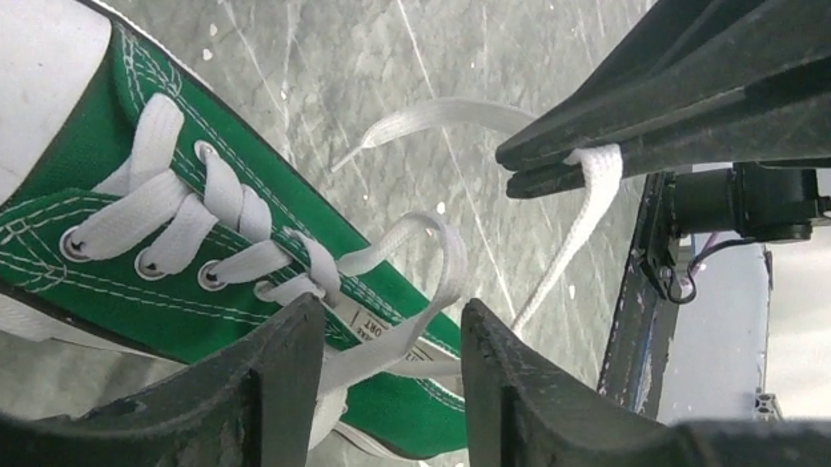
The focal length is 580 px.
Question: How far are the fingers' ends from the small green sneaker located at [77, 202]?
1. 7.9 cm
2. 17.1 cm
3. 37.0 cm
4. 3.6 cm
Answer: 1

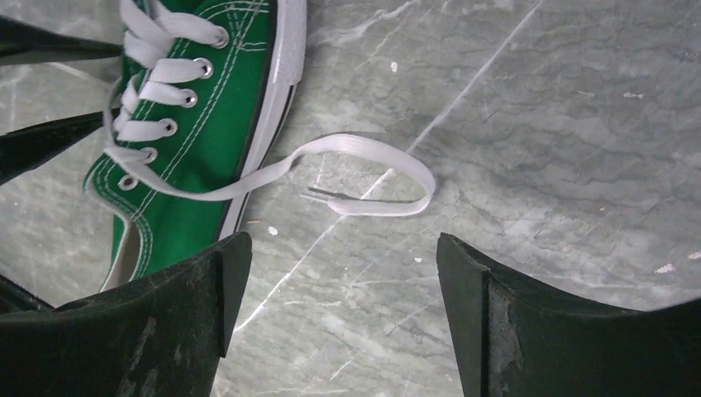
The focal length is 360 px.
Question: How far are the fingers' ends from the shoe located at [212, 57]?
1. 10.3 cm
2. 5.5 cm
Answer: 1

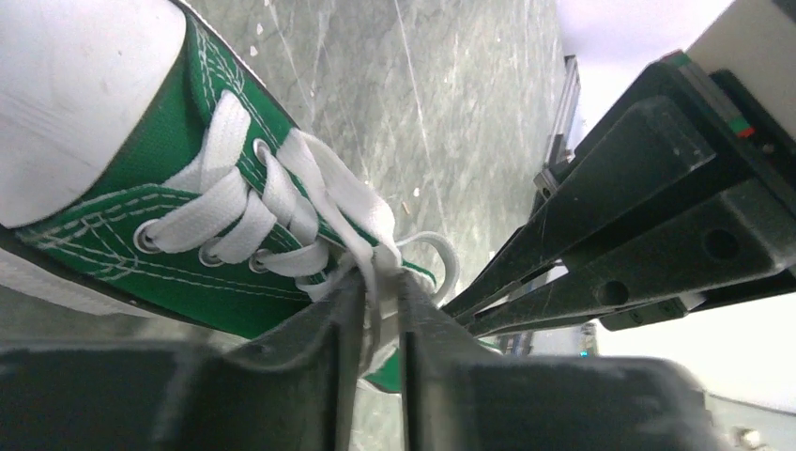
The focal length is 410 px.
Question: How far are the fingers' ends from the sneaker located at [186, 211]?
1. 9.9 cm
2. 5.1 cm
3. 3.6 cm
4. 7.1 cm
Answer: 4

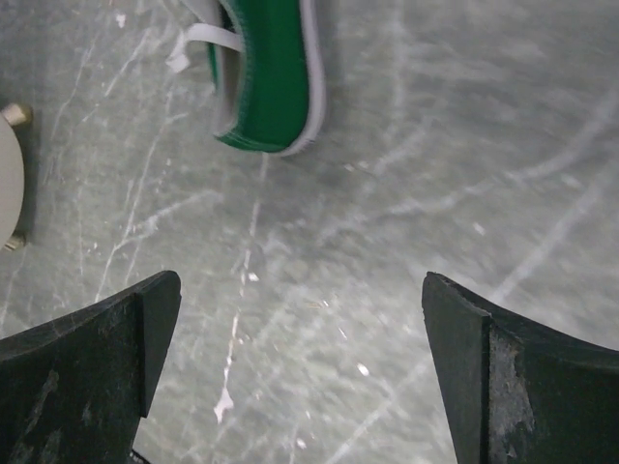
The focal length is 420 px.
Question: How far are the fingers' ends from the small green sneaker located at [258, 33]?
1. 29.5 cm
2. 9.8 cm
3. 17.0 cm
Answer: 3

